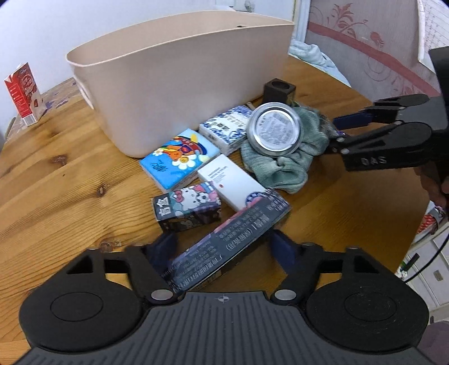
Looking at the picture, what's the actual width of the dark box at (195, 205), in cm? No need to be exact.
Approx. 3cm
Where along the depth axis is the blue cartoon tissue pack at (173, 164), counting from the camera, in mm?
Approx. 187mm
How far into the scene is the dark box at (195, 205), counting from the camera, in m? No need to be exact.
Approx. 0.16m
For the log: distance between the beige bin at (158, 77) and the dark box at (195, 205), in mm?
Approx. 109mm
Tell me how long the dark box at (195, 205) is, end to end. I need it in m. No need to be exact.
Approx. 0.05m
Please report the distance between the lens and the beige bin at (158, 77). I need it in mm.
Approx. 151mm
